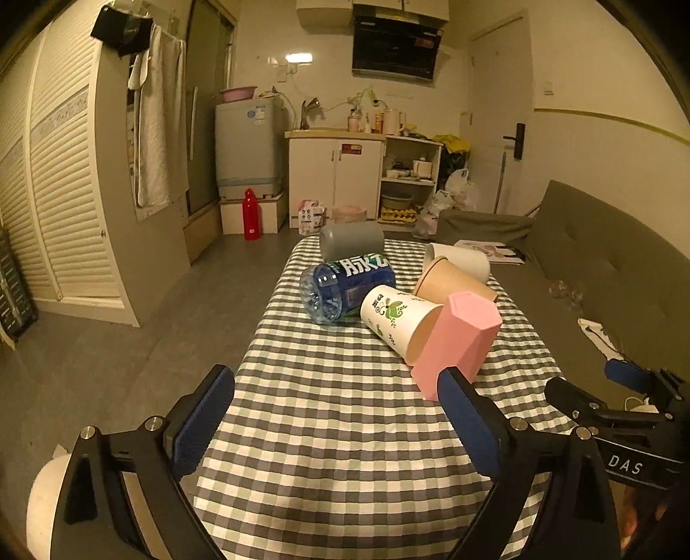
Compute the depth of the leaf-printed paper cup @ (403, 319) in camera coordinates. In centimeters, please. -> 24.8
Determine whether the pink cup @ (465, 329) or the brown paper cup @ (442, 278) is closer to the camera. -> pink cup
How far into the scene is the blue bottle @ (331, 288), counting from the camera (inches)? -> 11.6
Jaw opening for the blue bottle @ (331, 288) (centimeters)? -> 6.1
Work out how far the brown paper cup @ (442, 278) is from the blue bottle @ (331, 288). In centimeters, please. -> 12.7
